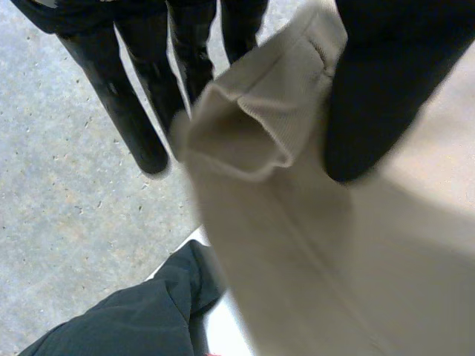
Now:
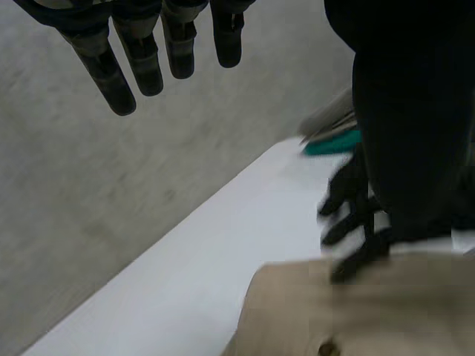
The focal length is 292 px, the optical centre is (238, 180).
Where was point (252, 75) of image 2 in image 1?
out of view
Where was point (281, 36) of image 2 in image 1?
out of view
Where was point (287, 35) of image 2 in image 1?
out of view
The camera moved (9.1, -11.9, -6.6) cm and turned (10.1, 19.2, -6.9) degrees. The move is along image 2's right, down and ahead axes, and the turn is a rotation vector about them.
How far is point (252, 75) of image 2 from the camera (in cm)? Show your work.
In image 1: out of view, so can't triangulate
Depth by eye ≈ 89.6 cm
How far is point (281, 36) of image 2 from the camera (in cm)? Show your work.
In image 1: out of view, so can't triangulate
Depth by eye ≈ 98.8 cm
